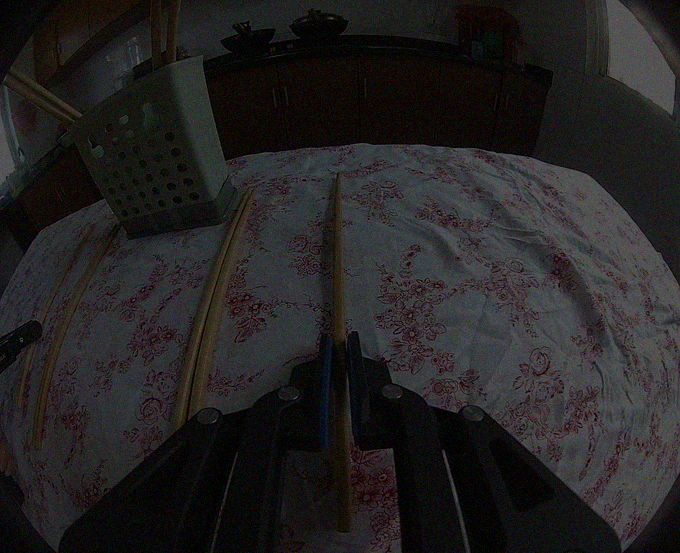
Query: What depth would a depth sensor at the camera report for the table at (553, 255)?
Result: 16.0 cm
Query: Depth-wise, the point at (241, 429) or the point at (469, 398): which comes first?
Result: The point at (241, 429)
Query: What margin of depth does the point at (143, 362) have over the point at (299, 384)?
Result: 3.7 cm
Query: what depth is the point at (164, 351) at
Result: 13.2 cm
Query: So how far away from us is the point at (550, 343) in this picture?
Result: 11.9 cm
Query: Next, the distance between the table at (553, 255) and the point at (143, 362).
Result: 30.7 cm
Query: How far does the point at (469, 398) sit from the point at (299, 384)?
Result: 8.4 cm
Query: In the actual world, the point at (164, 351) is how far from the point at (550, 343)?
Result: 23.8 cm
